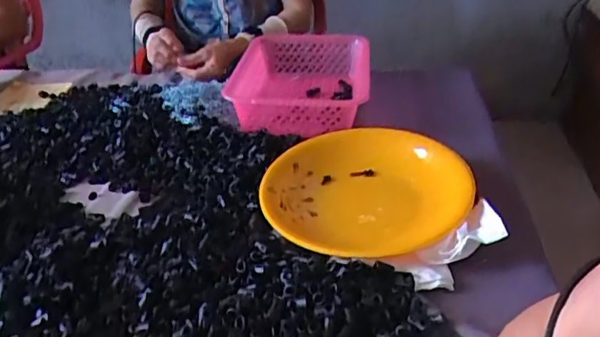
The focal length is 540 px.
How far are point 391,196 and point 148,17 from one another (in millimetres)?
746

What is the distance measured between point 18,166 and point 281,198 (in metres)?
0.40

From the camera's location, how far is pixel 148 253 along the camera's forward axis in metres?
0.56

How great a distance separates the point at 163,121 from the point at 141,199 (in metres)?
0.14

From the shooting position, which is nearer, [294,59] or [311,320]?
[311,320]

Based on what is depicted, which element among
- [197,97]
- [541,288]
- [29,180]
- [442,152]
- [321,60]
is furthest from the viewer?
[321,60]

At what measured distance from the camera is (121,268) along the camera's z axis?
1.805 ft

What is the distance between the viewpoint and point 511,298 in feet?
1.71

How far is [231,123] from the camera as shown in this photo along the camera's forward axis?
2.740 ft

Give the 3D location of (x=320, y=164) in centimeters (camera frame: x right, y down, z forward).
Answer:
(2.7, -0.5, 71.7)

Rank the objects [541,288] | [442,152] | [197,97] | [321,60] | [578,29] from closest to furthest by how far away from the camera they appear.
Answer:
[541,288], [442,152], [197,97], [321,60], [578,29]

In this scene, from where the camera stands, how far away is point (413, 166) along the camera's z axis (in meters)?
0.68

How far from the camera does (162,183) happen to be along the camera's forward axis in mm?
734

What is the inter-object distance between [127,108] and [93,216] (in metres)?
0.22

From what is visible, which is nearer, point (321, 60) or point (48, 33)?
point (321, 60)

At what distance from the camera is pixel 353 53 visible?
1.04 metres

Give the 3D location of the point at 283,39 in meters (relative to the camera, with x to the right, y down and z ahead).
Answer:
(-0.032, -0.246, 1.026)

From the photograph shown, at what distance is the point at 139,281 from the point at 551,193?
4.441ft

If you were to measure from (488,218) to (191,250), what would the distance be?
0.32 meters

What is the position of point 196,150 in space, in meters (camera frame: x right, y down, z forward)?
(-0.145, -0.026, 0.756)

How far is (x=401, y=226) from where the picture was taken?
0.62 metres

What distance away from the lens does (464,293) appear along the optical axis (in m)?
0.54

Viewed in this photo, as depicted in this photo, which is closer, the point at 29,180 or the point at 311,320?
the point at 311,320
